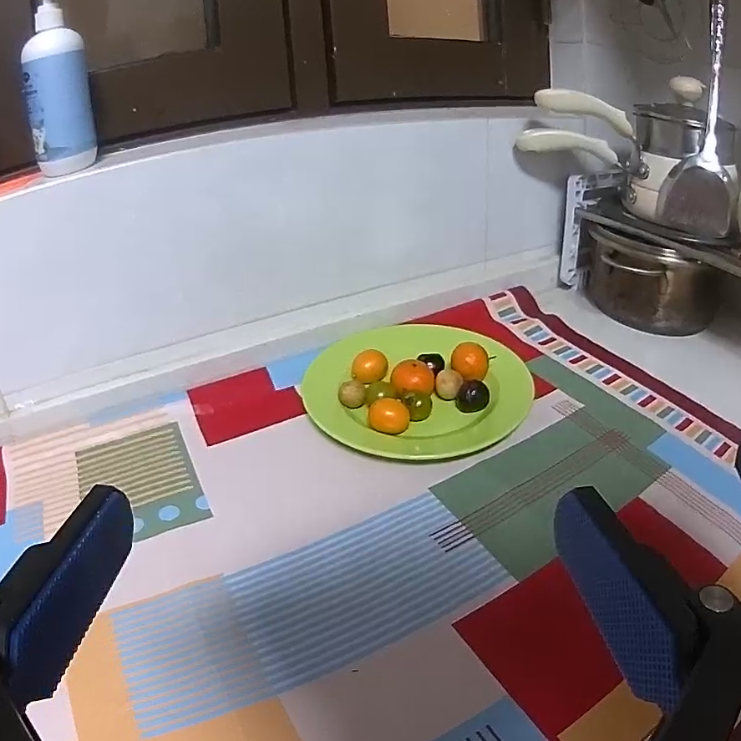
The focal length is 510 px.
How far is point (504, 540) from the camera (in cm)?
32.6
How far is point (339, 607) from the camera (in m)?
0.292
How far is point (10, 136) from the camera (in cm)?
38.4
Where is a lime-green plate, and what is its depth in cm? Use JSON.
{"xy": [484, 425], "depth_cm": 42.0}
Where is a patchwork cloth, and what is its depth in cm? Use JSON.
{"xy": [266, 613], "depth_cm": 29.0}
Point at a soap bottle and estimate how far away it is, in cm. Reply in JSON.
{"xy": [58, 95], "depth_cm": 34.6}
